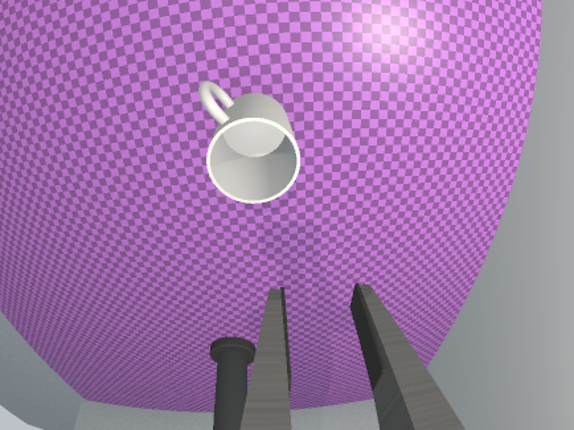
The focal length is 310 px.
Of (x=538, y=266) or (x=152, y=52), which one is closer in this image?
(x=152, y=52)

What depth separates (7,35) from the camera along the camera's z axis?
0.22 m

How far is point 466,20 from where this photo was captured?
273 millimetres

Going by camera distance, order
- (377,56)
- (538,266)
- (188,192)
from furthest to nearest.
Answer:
1. (538,266)
2. (188,192)
3. (377,56)

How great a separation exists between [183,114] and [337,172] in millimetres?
195

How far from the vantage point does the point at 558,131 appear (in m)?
0.37

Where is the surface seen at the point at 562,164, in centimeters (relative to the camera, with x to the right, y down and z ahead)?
(46.5, -8.4, 37.1)

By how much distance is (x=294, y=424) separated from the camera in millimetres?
736

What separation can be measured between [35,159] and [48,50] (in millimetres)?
150

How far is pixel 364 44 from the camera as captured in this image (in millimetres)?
290

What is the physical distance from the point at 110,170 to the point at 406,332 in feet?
2.03

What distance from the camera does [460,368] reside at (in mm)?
691

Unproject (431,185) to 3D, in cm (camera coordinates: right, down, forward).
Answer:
(20.1, -4.0, 39.5)

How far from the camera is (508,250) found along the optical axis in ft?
1.76

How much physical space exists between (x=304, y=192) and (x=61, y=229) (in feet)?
1.20

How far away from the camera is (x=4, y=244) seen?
383 mm

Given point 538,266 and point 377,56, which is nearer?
point 377,56

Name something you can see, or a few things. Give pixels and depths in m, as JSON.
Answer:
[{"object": "mug", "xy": [250, 146], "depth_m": 0.341}]
